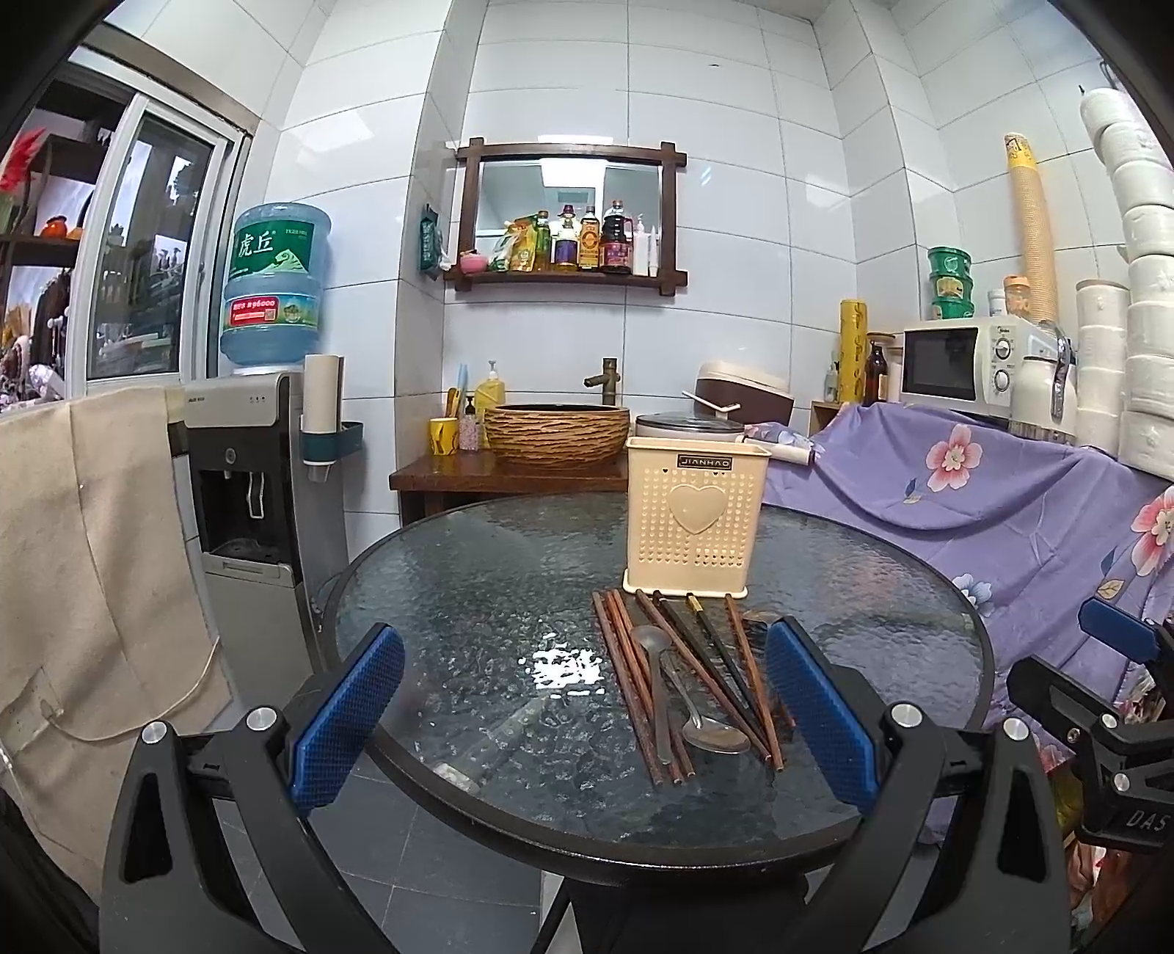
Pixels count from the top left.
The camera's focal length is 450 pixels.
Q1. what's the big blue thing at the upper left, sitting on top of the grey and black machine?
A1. a large water bottle

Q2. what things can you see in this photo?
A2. a round glass table with chopsticks, spoons and a cream holder, plus a water dispenser, a woven-look sink, a mirror with bottles, a microwave, a purple floral cloth and stacked white rolls.

Q3. Width across the cream perforated utensil holder at (694, 518), please. Give it in centimetres.
A3. about 13.0 cm

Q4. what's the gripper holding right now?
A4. nothing, it's open and empty

